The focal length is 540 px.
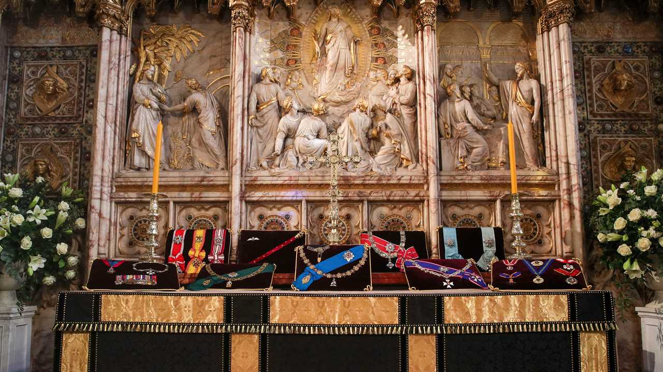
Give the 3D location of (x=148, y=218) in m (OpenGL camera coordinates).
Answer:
(-2.69, -0.48, -7.87)

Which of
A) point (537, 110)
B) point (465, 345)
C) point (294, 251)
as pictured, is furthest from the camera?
point (537, 110)

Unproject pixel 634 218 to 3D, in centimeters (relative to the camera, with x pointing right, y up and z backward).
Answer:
(346, -38, -611)

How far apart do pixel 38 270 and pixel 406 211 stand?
202 inches

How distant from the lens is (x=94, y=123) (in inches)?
311

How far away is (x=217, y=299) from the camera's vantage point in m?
4.20

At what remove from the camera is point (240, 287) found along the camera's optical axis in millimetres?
4523

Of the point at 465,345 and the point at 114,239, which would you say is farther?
the point at 114,239

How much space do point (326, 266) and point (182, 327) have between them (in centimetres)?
126

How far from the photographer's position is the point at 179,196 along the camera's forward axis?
785 cm

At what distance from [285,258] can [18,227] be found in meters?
3.26

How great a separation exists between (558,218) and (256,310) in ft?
17.1

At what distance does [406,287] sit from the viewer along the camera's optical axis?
6.23 meters

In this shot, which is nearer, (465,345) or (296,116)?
(465,345)

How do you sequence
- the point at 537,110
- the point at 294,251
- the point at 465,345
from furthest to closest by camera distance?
the point at 537,110 > the point at 294,251 > the point at 465,345

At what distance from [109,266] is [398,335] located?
2.51 m

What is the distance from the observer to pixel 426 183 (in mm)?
7770

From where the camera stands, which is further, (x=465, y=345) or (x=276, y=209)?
(x=276, y=209)

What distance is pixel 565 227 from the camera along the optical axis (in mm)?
7562

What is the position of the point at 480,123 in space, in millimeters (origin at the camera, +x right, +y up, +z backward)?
(2272, 952, -8172)

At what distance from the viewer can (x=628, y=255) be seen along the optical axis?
6352 mm

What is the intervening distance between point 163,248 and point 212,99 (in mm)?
2411

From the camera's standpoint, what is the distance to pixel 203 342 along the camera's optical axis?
13.7 ft
